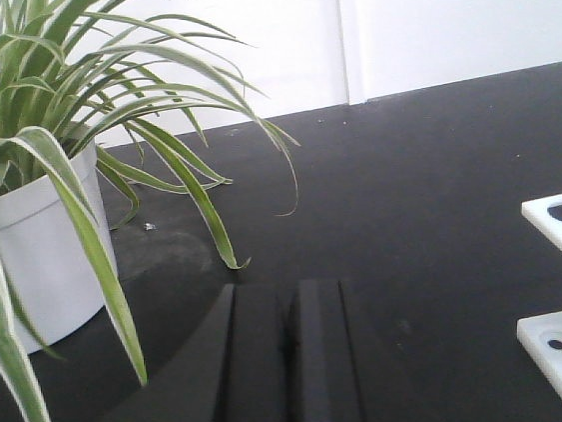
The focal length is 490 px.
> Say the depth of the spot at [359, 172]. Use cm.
54.3 cm, roughly.
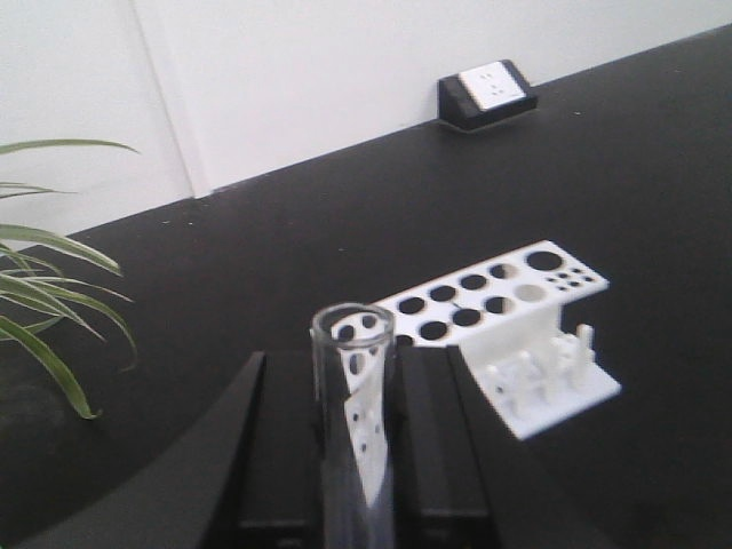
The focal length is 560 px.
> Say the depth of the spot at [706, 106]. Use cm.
89.0 cm, roughly.
